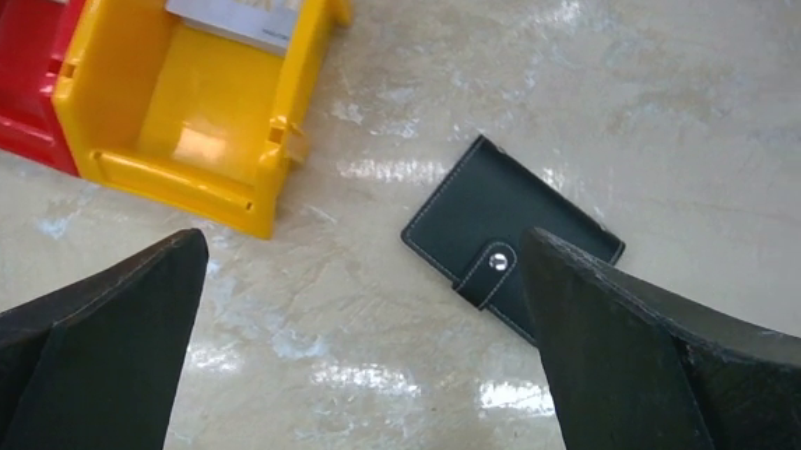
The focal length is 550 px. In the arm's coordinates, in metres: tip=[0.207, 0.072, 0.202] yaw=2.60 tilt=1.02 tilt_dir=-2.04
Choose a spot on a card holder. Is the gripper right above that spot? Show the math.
Card holder: at (467, 231)
Where the gripper would land: (399, 247)
Gap right in the picture ≈ 0.040 m
Gap up in the picture ≈ 0.009 m
Picture right, in the arm's axes = (cos(yaw), sin(yaw)) = (cos(2.60), sin(2.60)) = (-0.857, 0.516)
Picture up, in the arm's axes = (-sin(yaw), cos(yaw)) = (-0.516, -0.857)
Move = gap right × picture right + gap up × picture up = 0.040 × (-0.857, 0.516) + 0.009 × (-0.516, -0.857) = (-0.039, 0.013) m
Target = tip + move = (0.207, 0.072) + (-0.039, 0.013) = (0.168, 0.085) m
Distance to move = √((-0.039)² + 0.013²) = 0.041 m
Lined up (within 0.02 m)? 0.041 ≥ 0.02, so no
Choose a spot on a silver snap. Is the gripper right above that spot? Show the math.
Silver snap: at (498, 262)
Where the gripper would land: (399, 247)
Gap right in the picture ≈ 0.056 m
Gap up in the picture ≈ -0.008 m
Picture right, in the arm's axes = (cos(yaw), sin(yaw)) = (cos(2.60), sin(2.60)) = (-0.857, 0.516)
Picture up, in the arm's axes = (-sin(yaw), cos(yaw)) = (-0.516, -0.857)
Move = gap right × picture right + gap up × picture up = 0.056 × (-0.857, 0.516) + (-0.008) × (-0.516, -0.857) = (-0.044, 0.036) m
Target = tip + move = (0.207, 0.072) + (-0.044, 0.036) = (0.163, 0.108) m
Distance to move = √((-0.044)² + 0.036²) = 0.057 m
Lined up (within 0.02 m)? 0.057 ≥ 0.02, so no
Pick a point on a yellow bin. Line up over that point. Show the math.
Yellow bin: at (178, 115)
Where the gripper would land: (399, 247)
Gap right in the picture ≈ -0.137 m
Gap up in the picture ≈ 0.083 m
Picture right, in the arm's axes = (cos(yaw), sin(yaw)) = (cos(2.60), sin(2.60)) = (-0.857, 0.516)
Picture up, in the arm's axes = (-sin(yaw), cos(yaw)) = (-0.516, -0.857)
Move = gap right × picture right + gap up × picture up = -0.137 × (-0.857, 0.516) + 0.083 × (-0.516, -0.857) = (0.075, -0.142) m
Target = tip + move = (0.207, 0.072) + (0.075, -0.142) = (0.282, -0.070) m
Distance to move = √(0.075² + (-0.142)²) = 0.161 m
Lined up already (within 0.02 m)? 0.161 ≥ 0.02, so no
